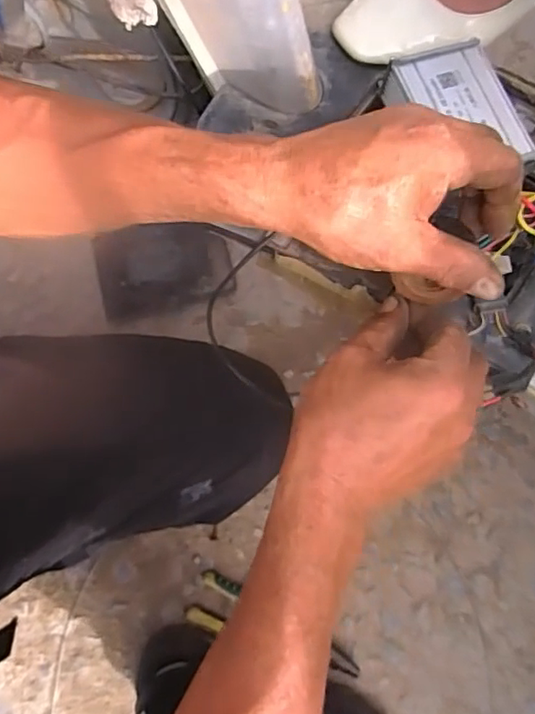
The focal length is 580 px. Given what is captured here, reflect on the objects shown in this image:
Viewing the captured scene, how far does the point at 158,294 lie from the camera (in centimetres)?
73.7

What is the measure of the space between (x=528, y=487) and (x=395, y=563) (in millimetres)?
180

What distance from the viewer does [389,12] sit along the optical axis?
1.353 feet

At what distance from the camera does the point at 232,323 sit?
2.387ft

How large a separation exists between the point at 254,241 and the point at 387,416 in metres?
0.182

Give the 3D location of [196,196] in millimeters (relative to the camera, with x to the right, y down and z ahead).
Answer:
(-36, -82, 290)

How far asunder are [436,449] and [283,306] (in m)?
0.466

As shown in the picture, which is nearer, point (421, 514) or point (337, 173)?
point (337, 173)

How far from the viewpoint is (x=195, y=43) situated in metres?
0.380

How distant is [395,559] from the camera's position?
0.681 meters

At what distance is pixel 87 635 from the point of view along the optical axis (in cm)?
69.9

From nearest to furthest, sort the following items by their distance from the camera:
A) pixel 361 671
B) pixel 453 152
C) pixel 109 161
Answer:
pixel 453 152 < pixel 109 161 < pixel 361 671

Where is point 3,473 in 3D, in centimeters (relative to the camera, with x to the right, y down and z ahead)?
(-18.3, 8.0, 42.0)

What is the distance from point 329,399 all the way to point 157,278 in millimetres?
496

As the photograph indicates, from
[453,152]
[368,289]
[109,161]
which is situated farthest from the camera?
[368,289]

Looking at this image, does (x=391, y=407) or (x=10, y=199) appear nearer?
(x=391, y=407)

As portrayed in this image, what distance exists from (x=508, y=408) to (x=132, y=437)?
0.458 meters

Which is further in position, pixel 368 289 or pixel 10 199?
pixel 368 289

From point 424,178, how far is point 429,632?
0.572m

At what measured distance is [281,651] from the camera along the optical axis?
24.4 centimetres

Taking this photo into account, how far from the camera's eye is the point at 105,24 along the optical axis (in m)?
0.556

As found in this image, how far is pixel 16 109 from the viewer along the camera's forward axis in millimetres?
303

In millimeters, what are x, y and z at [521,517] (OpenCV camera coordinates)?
(297, 185, 673)
